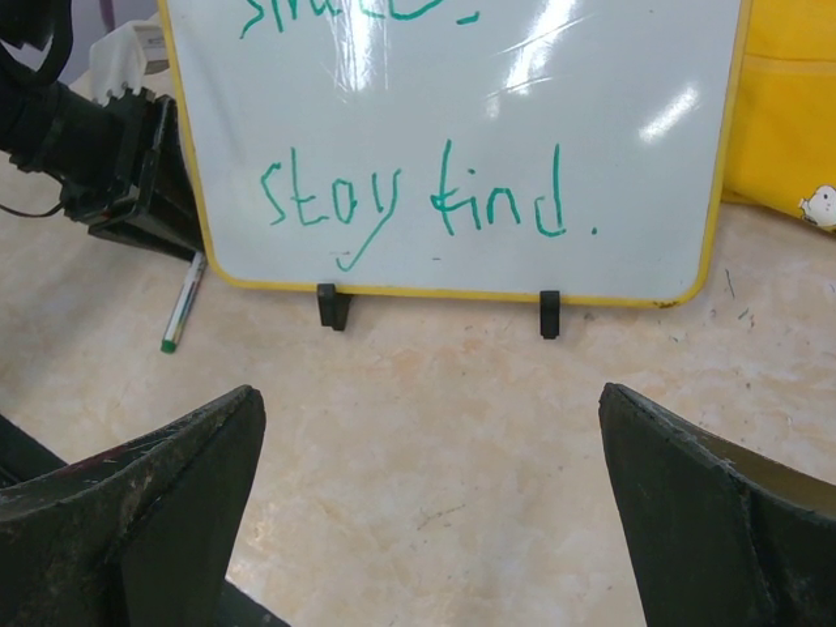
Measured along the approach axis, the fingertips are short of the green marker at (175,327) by 20 cm.
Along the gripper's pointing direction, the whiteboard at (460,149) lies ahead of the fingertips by 23 cm.
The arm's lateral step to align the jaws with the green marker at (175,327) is 21 cm to the left.
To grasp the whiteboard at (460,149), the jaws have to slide right.
